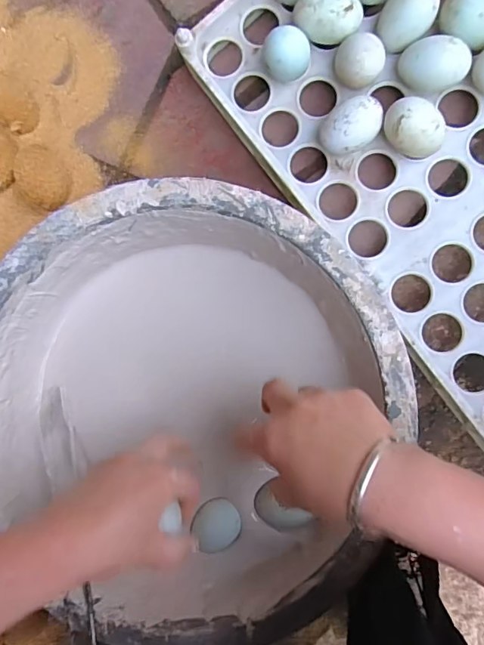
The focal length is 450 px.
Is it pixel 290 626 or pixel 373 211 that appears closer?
pixel 290 626

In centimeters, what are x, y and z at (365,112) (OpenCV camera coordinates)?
(10.8, -18.5, 39.6)

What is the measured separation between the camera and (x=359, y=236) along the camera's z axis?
0.454 meters

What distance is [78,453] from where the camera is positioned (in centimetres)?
44.6

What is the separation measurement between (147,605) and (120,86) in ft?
1.709

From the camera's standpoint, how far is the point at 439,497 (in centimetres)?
24.1

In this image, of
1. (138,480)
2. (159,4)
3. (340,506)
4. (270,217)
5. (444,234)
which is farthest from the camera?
(159,4)

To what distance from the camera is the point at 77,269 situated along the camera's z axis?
43.9cm

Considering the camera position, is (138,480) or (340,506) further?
(138,480)

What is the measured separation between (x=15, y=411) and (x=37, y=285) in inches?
5.01

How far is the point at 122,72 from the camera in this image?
498 mm

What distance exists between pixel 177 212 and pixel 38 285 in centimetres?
15.0

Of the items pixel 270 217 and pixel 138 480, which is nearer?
pixel 138 480

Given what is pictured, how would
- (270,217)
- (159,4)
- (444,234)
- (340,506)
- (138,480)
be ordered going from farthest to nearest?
(159,4) > (444,234) > (270,217) > (138,480) > (340,506)

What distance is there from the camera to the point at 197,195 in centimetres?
37.4

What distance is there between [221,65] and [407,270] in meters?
0.294

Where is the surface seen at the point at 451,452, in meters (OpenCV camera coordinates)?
(0.254, 0.157, 0.548)

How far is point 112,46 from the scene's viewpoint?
19.74 inches

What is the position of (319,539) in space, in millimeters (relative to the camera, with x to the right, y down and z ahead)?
(67, 189, 392)

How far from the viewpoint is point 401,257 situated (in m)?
0.424

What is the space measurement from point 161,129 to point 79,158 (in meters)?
0.097

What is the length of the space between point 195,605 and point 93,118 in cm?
50.4

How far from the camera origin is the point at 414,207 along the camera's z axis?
44.4 centimetres
